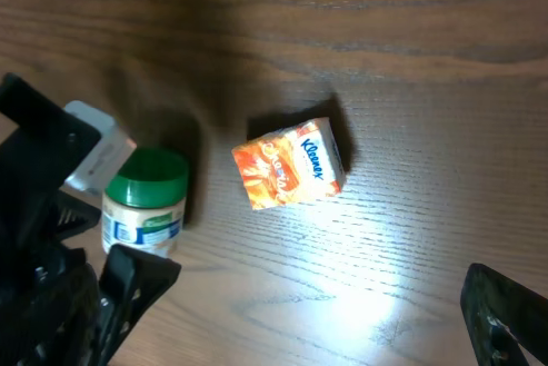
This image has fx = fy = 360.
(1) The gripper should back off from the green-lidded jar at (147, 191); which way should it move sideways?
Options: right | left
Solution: right
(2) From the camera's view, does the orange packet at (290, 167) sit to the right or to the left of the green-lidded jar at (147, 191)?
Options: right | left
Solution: right
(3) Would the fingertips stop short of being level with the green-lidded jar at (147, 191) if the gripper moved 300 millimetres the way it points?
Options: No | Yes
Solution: No
